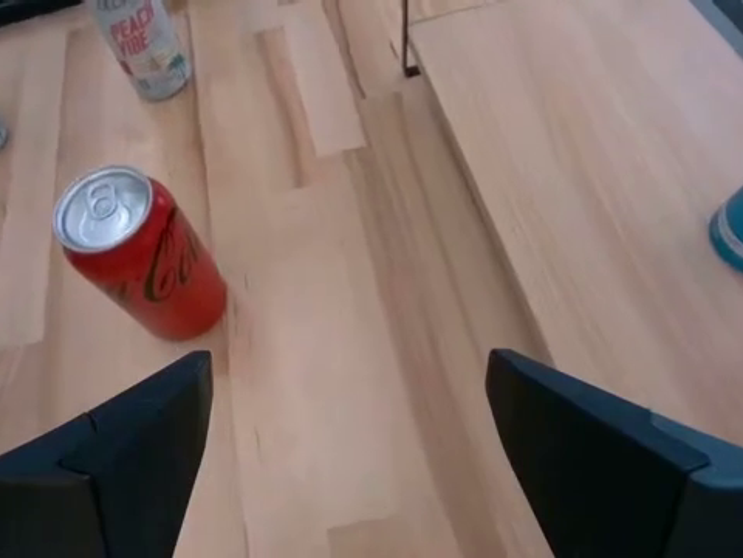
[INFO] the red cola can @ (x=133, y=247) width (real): 2.3in.
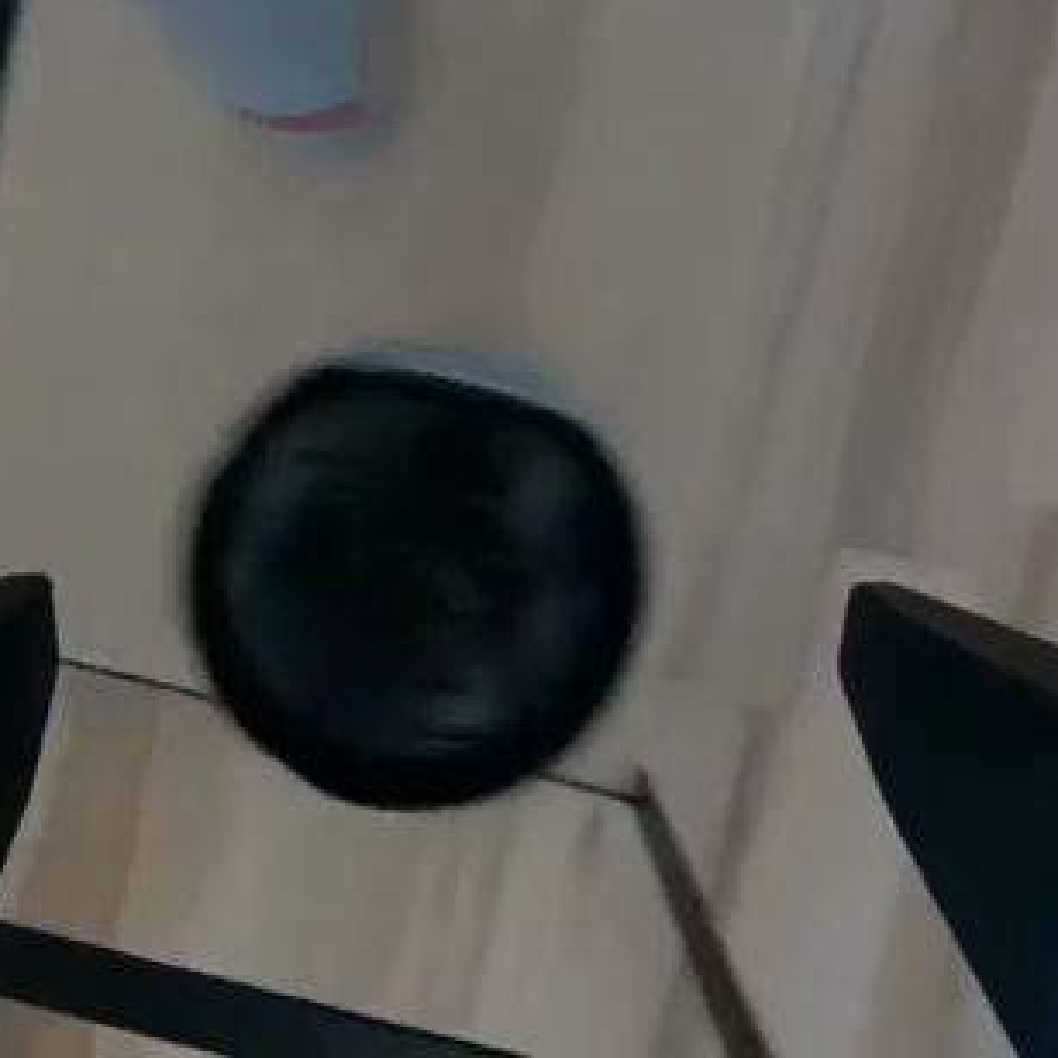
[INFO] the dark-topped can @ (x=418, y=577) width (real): 2.0in.
